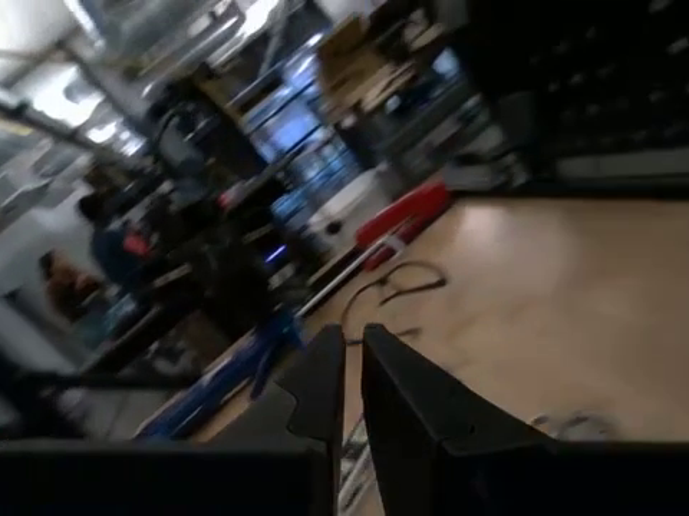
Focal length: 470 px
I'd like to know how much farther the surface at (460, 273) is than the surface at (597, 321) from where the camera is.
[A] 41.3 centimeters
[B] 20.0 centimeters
B
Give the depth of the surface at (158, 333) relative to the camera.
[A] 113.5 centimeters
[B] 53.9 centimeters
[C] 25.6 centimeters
A
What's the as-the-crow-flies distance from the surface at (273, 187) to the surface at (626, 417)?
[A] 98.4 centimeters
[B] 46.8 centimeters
A
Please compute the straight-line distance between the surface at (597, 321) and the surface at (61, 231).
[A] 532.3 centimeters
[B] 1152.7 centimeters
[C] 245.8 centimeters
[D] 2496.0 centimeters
A
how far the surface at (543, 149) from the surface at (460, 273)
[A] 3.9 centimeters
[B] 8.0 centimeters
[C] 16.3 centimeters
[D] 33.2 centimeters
C
